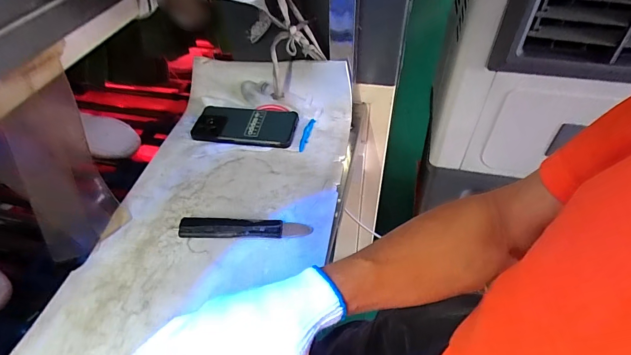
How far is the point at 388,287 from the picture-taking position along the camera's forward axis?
33.8 centimetres

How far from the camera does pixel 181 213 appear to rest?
48.4 centimetres

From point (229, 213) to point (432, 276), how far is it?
0.27 meters

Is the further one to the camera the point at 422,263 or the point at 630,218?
the point at 422,263

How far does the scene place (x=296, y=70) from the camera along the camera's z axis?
0.61 metres

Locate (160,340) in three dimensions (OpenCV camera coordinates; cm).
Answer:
(-14.2, 14.9, 32.2)

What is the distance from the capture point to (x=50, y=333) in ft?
1.25

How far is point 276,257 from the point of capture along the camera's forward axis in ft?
1.43

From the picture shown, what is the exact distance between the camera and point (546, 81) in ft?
2.10

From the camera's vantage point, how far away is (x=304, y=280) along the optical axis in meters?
0.32

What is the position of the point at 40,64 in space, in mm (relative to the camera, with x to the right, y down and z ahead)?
(-279, -114, 359)

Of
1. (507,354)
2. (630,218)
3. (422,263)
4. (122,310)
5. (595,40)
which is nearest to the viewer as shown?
(630,218)

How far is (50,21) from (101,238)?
26.9 centimetres

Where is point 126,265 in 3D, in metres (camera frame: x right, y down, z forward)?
(-0.231, 0.107, 0.433)

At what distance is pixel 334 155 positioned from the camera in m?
0.55

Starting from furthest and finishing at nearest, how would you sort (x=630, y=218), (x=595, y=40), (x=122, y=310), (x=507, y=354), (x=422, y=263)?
(x=595, y=40)
(x=122, y=310)
(x=422, y=263)
(x=507, y=354)
(x=630, y=218)

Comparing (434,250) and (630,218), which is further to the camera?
(434,250)

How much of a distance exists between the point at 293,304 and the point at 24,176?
32.2cm

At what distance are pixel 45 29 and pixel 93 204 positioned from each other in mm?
219

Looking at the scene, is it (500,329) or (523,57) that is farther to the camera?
(523,57)

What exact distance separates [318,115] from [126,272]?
1.189ft

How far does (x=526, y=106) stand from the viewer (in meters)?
0.69

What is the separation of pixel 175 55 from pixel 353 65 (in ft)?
1.21
